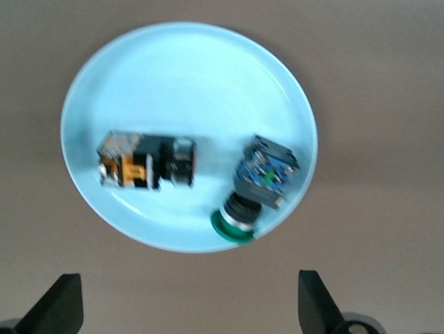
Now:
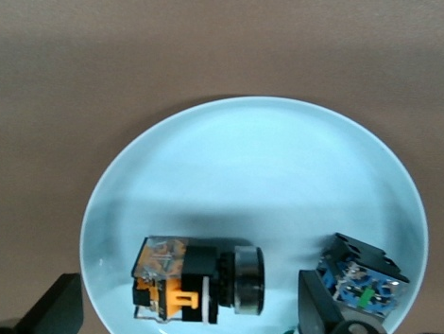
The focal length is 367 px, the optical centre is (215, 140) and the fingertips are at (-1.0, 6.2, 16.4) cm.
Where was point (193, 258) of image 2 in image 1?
[143, 142]
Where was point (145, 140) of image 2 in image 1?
[108, 54]
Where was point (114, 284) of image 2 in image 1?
[87, 165]
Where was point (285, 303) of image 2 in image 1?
[216, 187]
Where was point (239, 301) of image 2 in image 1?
[175, 176]
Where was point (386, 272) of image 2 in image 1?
[283, 160]
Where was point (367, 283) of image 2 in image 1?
[270, 168]
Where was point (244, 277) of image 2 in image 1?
[180, 161]
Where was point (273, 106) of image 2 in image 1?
[205, 32]
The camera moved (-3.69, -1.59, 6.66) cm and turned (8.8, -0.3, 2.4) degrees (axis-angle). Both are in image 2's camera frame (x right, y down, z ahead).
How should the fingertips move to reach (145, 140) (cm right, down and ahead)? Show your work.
Match in image 1: (108, 54)
Lens distortion: small
Without the rotation = (108, 54) rotated by (-8.8, 0.3, -2.4) degrees = (110, 116)
Disparity in x = 110 − 145 = -35 px
Pixels from centre = 110 − 215 = -105 px
Depth = (focal length × move right − pixels from centre × move ahead) / disparity = (367 × (-3.69) − (-105) × 6.66) / (-35) = (-1354.23 − (-699.3)) / (-35) = -654.93 / (-35) = 18.7 cm
Right of the camera = (x − centre x) × depth / focal length = (145 − 215) × 18.7 / 367 = -3.6 cm
Down from the camera = (y − centre y) × depth / focal length = (140 − 140) × 18.7 / 367 = 0.0 cm
Offset = (right, down, depth) − fingertips = (-3.6, 0.0, 18.7) − (-1.0, 6.2, 16.4) = (-2.6, -6.2, 2.3) cm
Between the fingers? no
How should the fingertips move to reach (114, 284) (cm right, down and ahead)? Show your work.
Match in image 1: (87, 165)
Lens distortion: small
Without the rotation = (87, 165) rotated by (-8.8, 0.3, -2.4) degrees = (89, 228)
Disparity in y = 228 − 284 = -56 px
Pixels from centre = 228 − 140 = 88 px
Depth = (focal length × move down − pixels from centre × move ahead) / disparity = (367 × (-1.59) − 88 × 6.66) / (-56) = (-583.53 − 586.08) / (-56) = -1169.61 / (-56) = 20.9 cm
Right of the camera = (x − centre x) × depth / focal length = (114 − 215) × 20.9 / 367 = -5.8 cm
Down from the camera = (y − centre y) × depth / focal length = (284 − 140) × 20.9 / 367 = 8.2 cm
Offset = (right, down, depth) − fingertips = (-5.8, 8.2, 20.9) − (-1.0, 6.2, 16.4) = (-4.8, 2.0, 4.5) cm
Between the fingers? no
